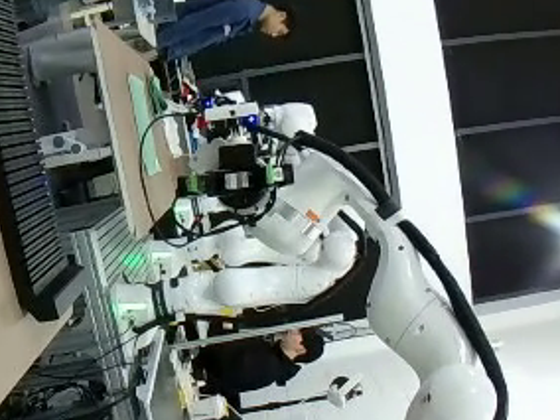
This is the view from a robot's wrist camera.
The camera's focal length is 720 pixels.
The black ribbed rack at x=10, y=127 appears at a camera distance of 0.87m.
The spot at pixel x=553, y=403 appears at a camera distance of 4.43m.
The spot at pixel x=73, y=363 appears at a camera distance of 2.00m.
